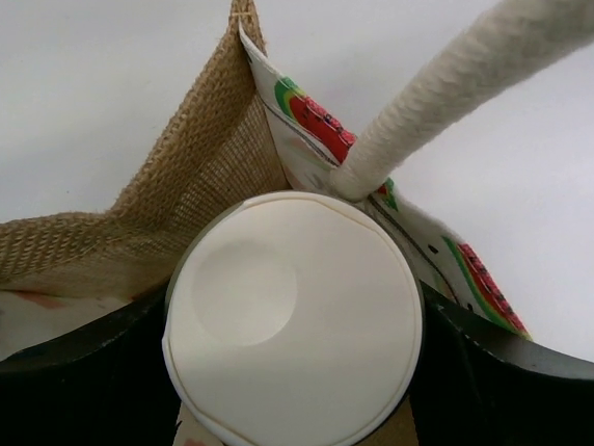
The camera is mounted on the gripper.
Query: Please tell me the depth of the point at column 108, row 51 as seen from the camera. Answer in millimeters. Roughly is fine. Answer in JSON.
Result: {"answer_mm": 283}
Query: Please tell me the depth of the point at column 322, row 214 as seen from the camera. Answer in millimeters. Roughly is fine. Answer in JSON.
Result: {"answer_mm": 91}
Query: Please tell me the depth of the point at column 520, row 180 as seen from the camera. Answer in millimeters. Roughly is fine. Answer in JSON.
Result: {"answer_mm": 253}
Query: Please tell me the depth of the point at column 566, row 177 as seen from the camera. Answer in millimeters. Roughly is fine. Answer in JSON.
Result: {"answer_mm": 252}
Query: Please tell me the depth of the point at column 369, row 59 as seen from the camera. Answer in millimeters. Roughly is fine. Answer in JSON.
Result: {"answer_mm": 275}
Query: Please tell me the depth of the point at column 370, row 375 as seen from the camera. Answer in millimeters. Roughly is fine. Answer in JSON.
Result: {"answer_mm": 76}
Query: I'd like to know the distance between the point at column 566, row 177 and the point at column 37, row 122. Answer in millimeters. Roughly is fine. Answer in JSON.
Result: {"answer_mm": 347}
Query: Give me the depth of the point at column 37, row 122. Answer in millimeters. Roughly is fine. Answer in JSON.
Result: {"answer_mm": 272}
